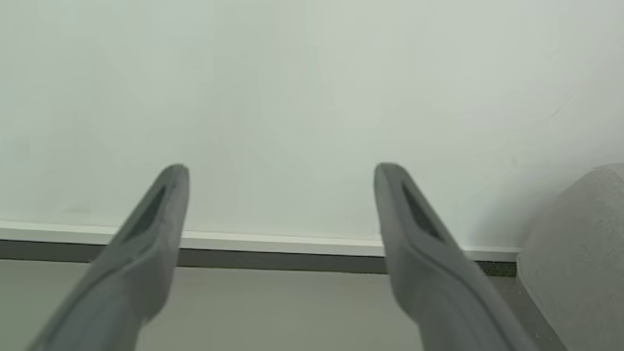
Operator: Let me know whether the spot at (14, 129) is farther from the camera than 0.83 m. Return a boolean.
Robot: False
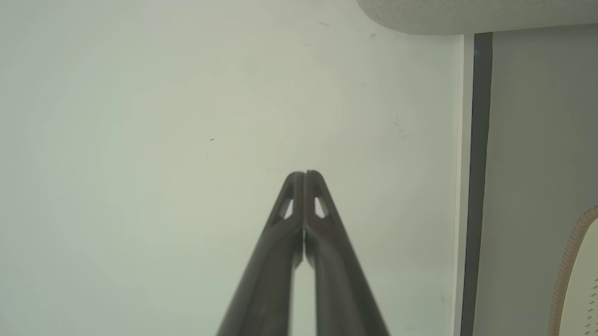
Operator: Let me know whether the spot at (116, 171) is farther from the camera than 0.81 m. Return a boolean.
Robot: False
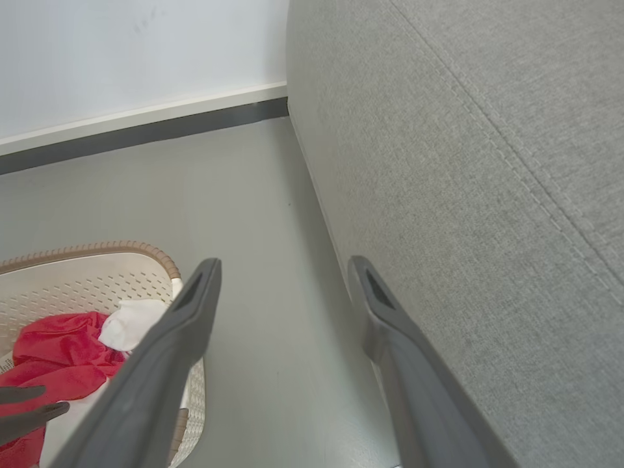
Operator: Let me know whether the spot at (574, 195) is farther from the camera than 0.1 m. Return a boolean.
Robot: True
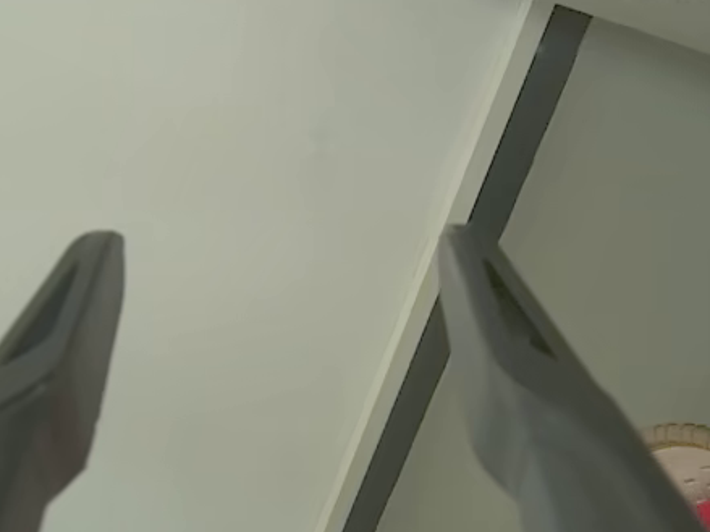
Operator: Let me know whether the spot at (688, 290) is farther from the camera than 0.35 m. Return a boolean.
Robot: True
